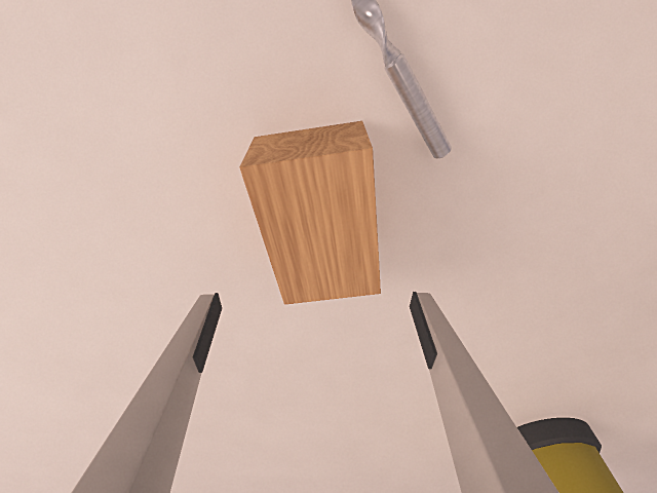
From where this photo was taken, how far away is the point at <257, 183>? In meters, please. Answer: Close to 0.11 m.
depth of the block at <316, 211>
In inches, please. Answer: 5 in from the camera.
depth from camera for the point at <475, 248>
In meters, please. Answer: 0.18 m from the camera.
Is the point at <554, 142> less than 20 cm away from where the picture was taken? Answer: yep
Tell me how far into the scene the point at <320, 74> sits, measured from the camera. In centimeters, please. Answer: Roughly 12 cm.
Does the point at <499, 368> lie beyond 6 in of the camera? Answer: yep
